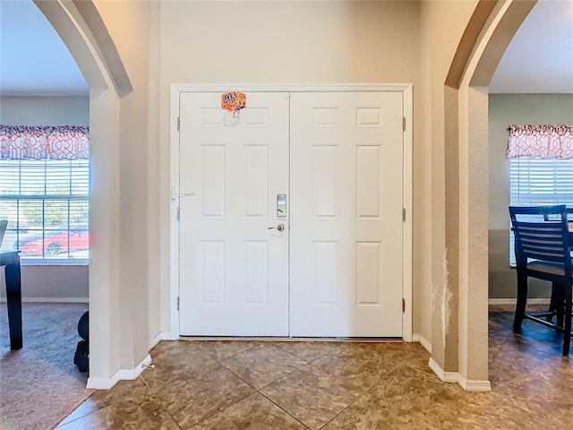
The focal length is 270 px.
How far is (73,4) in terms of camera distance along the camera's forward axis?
1.36 m

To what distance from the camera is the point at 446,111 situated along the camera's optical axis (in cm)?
171

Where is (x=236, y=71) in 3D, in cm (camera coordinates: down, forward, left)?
(-118, 224, 41)

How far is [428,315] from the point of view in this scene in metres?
2.09

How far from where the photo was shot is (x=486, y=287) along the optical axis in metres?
1.61

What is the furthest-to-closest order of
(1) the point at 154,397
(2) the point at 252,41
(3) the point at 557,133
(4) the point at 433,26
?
(3) the point at 557,133, (2) the point at 252,41, (4) the point at 433,26, (1) the point at 154,397

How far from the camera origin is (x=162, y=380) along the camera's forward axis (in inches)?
68.1

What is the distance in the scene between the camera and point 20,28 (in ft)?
7.10

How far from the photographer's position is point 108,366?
1658mm

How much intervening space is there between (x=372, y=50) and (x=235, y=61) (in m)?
1.12

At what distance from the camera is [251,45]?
223cm

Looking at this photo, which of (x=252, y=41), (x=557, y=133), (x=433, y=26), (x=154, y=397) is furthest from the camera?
(x=557, y=133)

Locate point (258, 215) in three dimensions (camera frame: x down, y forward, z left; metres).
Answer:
(0.00, 2.26, 0.23)

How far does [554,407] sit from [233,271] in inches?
84.5

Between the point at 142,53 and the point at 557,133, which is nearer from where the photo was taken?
the point at 142,53

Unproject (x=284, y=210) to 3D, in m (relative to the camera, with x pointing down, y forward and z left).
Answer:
(-0.03, 2.25, 0.02)

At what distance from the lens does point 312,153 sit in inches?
88.0

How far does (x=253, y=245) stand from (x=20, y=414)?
162 centimetres

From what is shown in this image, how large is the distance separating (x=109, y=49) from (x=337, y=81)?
5.20 feet

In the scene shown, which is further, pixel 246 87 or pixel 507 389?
pixel 246 87

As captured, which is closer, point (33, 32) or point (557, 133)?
point (33, 32)

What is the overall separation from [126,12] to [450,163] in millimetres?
2234

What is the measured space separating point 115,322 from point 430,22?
296 centimetres
